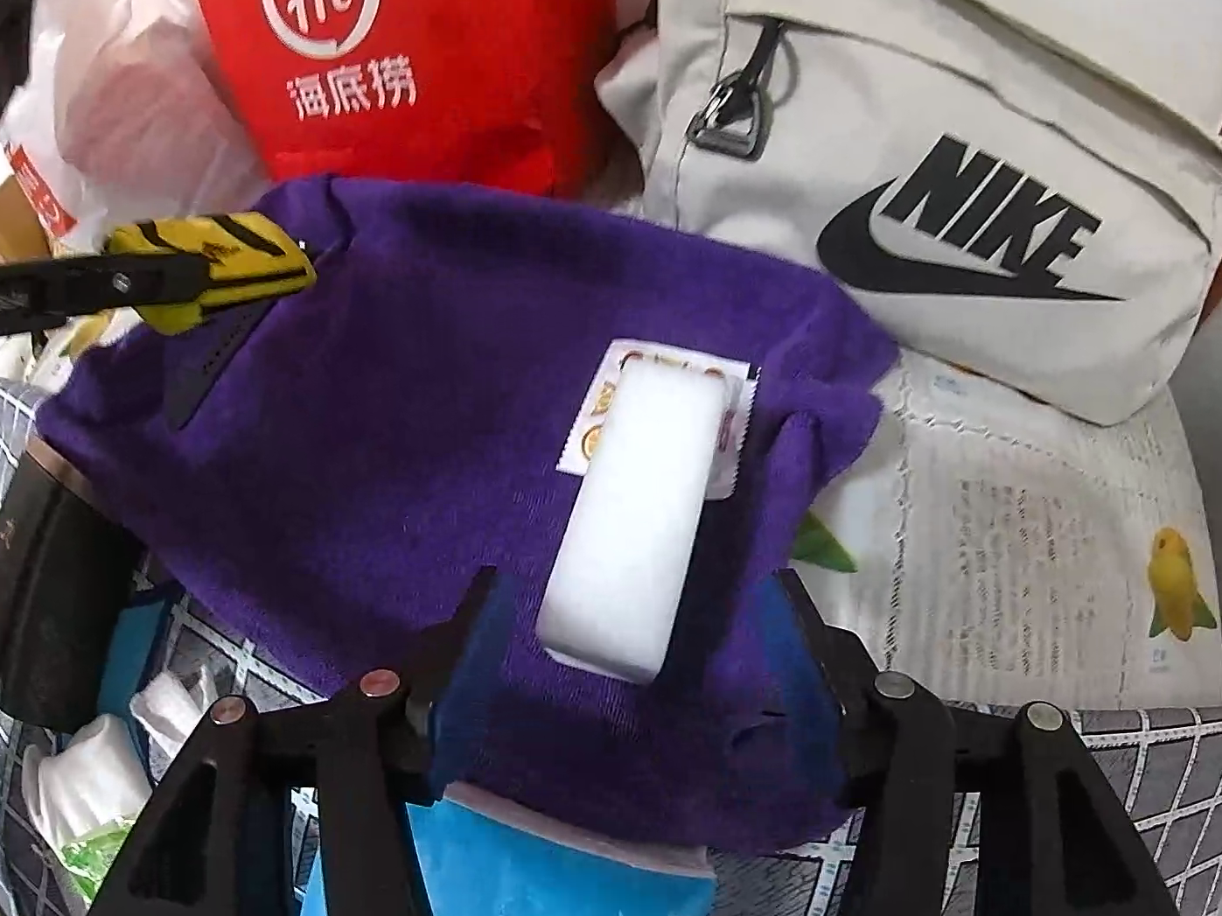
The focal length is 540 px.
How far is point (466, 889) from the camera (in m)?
0.078
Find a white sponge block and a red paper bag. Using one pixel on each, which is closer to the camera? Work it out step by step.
White sponge block: pixel (608, 610), depth ≈ 11.5 cm
Red paper bag: pixel (408, 10), depth ≈ 16.9 cm
Depths: 11.5 < 16.9
Answer: white sponge block
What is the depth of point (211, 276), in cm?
15.7
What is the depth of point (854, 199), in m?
0.180
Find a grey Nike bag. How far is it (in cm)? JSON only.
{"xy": [832, 96], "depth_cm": 16.5}
